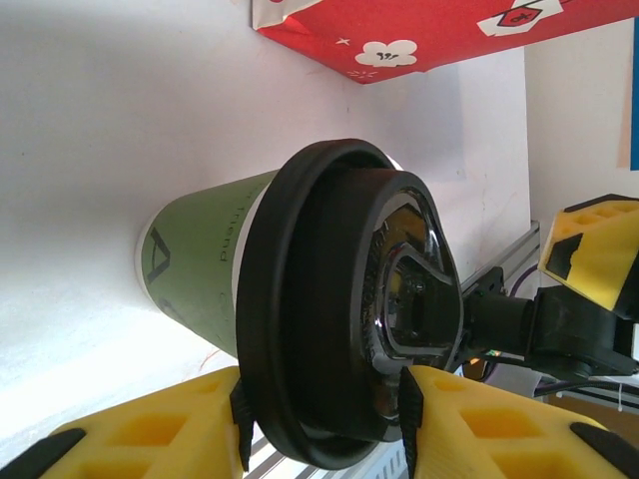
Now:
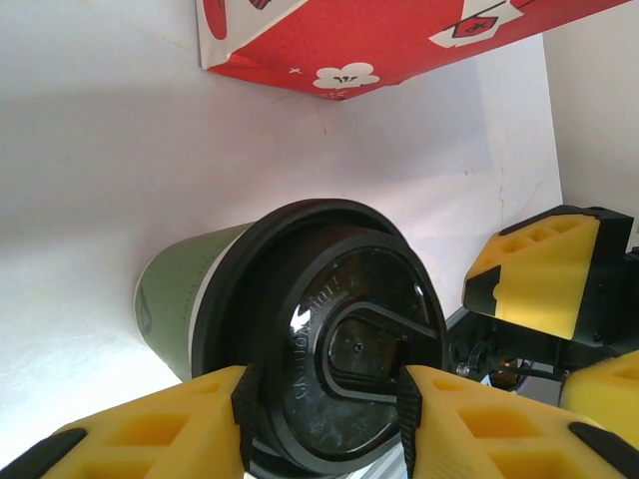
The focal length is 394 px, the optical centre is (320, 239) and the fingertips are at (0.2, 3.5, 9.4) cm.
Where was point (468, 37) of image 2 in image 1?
[510, 27]
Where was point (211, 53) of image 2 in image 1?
[265, 13]
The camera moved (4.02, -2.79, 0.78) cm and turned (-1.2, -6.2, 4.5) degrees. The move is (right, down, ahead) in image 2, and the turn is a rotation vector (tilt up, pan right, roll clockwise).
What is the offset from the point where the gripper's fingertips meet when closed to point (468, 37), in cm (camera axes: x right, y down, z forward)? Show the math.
In image 1: (510, 27)
Lens distortion: small
Corrected for the turn = (510, 27) rotated by (1.2, 6.2, -4.5) degrees = (549, -14)
Shift in x = 549 − 468 = 81 px
Pixels from centre = 549 − 320 = 229 px
Depth = (focal length × move right − pixels from centre × move ahead) ÷ shift = (394 × 4.02 − 229 × 0.78) ÷ 81 = (1583.88 − 178.62) ÷ 81 = 1405.26 ÷ 81 = 17.3 cm
Right of the camera ≈ 6.6 cm
Down from the camera ≈ -9.0 cm
From the fingertips = (right, down, depth) − fingertips = (6.6, -9.0, 17.3) − (0.2, 3.5, 9.4) = (6.4, -12.5, 7.9) cm
Between the fingers? no
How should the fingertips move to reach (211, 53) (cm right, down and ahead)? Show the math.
In image 1: (265, 13)
Lens distortion: small
Corrected for the turn = (265, 13) rotated by (1.2, 6.2, -4.5) degrees = (290, 8)
Shift in x = 290 − 211 = 79 px
Pixels from centre = 290 − 320 = -30 px
Depth = (focal length × move right − pixels from centre × move ahead) ÷ shift = (394 × 4.02 − (-30) × 0.78) ÷ 79 = (1583.88 − (-23.4)) ÷ 79 = 1607.28 ÷ 79 = 20.3 cm
Right of the camera = (x − centre x) × depth ÷ focal length = (211 − 320) × 20.3 ÷ 394 = -5.6 cm
Down from the camera = (y − centre y) × depth ÷ focal length = (53 − 239) × 20.3 ÷ 394 = -9.6 cm
From the fingertips = (right, down, depth) − fingertips = (-5.6, -9.6, 20.3) − (0.2, 3.5, 9.4) = (-5.8, -13.1, 10.9) cm
Between the fingers? no
